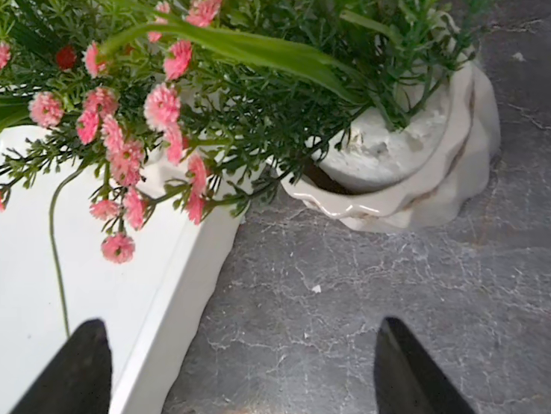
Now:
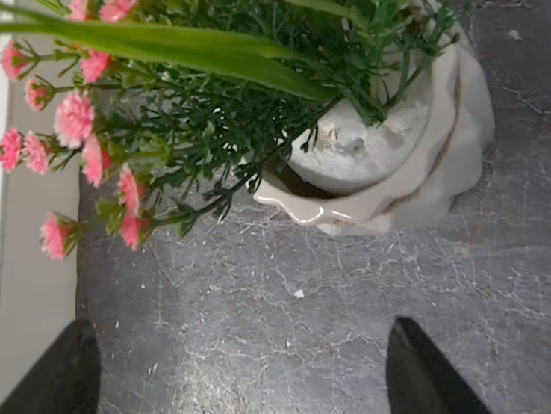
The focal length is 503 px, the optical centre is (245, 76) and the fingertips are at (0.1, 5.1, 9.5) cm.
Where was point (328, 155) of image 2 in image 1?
[354, 157]
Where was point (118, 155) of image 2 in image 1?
[192, 141]
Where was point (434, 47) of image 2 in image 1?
[453, 63]
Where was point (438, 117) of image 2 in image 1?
[455, 124]
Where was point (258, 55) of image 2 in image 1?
[316, 60]
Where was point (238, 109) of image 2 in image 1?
[284, 109]
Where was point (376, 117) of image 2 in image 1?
[399, 123]
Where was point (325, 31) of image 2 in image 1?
[361, 45]
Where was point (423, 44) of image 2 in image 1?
[444, 60]
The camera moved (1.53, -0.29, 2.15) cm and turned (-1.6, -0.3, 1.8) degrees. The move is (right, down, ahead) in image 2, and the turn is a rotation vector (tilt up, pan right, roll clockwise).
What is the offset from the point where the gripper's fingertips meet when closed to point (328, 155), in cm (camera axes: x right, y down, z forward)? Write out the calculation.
Same point in image 1: (354, 157)
Lens distortion: small
Corrected for the turn = (354, 157) rotated by (1.6, 0.3, -1.8) degrees = (359, 139)
Disparity in x = 359 - 328 = 31 px
Pixels from centre = 359 - 245 = 114 px
Depth = (focal length * move right - pixels from centre * move ahead) / disparity = (503 * 1.53 - 114 * 2.15) / 31 = (769.59 - 245.1) / 31 = 524.49 / 31 = 16.9 cm
Right of the camera ~ 2.8 cm
Down from the camera ~ 2.5 cm
From the fingertips = (right, down, depth) - fingertips = (2.8, 2.5, 16.9) - (0.1, 5.1, 9.5) = (2.7, -2.6, 7.4) cm
If I closed now, would that point be between the fingertips? no
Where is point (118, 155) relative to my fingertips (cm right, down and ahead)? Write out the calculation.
Same point in image 1: (192, 141)
Lens distortion: small
Corrected for the turn = (192, 141) rotated by (1.6, 0.3, -1.8) degrees = (197, 128)
Disparity in x = 197 - 118 = 79 px
Pixels from centre = 197 - 245 = -48 px
Depth = (focal length * move right - pixels from centre * move ahead) / disparity = (503 * 1.53 - (-48) * 2.15) / 79 = (769.59 - (-103.2)) / 79 = 872.79 / 79 = 11.0 cm
Right of the camera = (x - centre x) * depth / focal length = (118 - 245) * 11.0 / 503 = -2.8 cm
Down from the camera = (y - centre y) * depth / focal length = (155 - 76) * 11.0 / 503 = 1.7 cm
From the fingertips = (right, down, depth) - fingertips = (-2.8, 1.7, 11.0) - (0.1, 5.1, 9.5) = (-2.9, -3.4, 1.5) cm
If I closed now, would that point be between the fingertips? no
